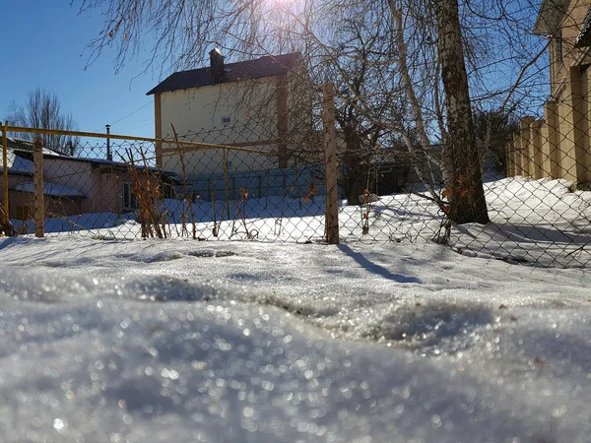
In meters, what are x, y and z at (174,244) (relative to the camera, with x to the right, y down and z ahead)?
(-0.79, 0.15, 3.04)

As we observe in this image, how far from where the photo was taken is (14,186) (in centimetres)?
1352

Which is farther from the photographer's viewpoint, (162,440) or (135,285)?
(135,285)

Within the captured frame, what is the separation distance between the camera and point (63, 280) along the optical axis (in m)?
1.54

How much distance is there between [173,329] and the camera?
43.3 inches

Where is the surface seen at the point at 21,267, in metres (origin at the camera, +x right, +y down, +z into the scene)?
(-1.23, 0.21, 2.07)

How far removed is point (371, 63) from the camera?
5383mm

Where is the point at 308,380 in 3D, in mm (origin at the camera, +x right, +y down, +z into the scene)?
(26, 312, 904)

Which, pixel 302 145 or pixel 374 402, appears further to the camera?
pixel 302 145

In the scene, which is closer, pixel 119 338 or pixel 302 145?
pixel 119 338

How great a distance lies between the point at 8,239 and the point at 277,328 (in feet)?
10.8

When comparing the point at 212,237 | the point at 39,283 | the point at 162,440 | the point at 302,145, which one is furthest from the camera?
the point at 302,145

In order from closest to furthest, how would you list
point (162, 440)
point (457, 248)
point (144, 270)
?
point (162, 440) → point (144, 270) → point (457, 248)

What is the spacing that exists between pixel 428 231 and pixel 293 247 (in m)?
2.18

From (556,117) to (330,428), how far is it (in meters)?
10.5

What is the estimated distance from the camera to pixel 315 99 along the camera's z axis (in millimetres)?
6152

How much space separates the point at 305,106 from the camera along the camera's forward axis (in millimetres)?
6168

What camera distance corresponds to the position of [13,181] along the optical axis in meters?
13.7

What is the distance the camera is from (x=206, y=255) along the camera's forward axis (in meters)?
2.66

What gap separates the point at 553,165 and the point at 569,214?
191 inches

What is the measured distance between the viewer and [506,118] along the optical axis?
17.7ft

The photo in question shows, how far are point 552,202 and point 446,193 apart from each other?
4353 millimetres

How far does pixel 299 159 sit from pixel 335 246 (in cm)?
342
